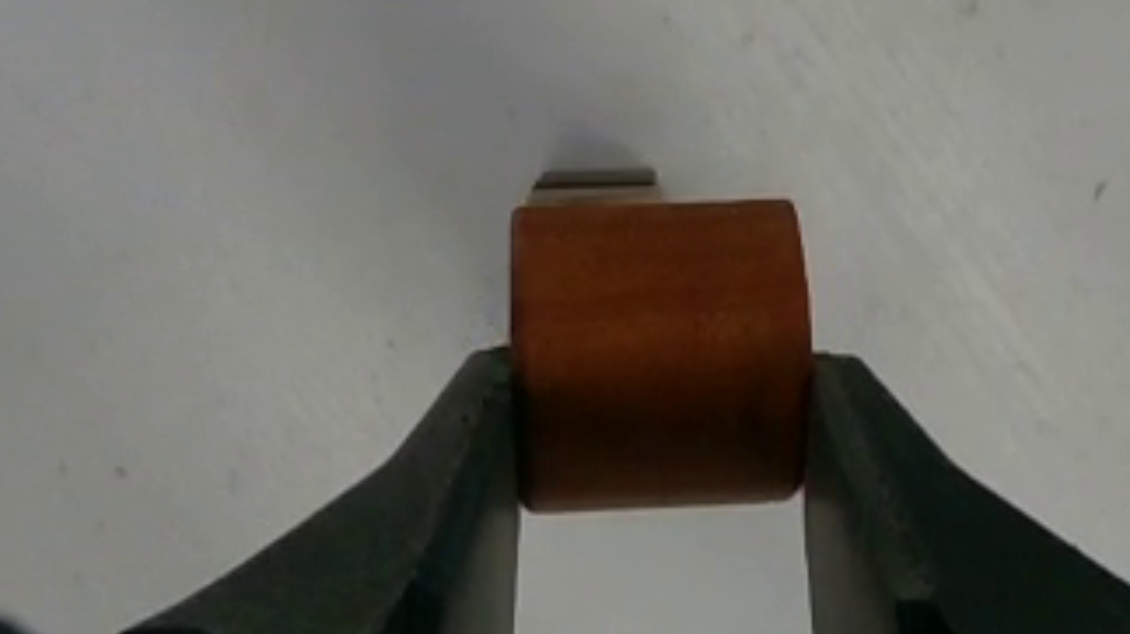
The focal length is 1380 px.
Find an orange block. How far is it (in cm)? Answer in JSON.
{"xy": [655, 299], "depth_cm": 14.2}
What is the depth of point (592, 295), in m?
0.14
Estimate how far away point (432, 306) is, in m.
0.36
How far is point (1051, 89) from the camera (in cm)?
35.7
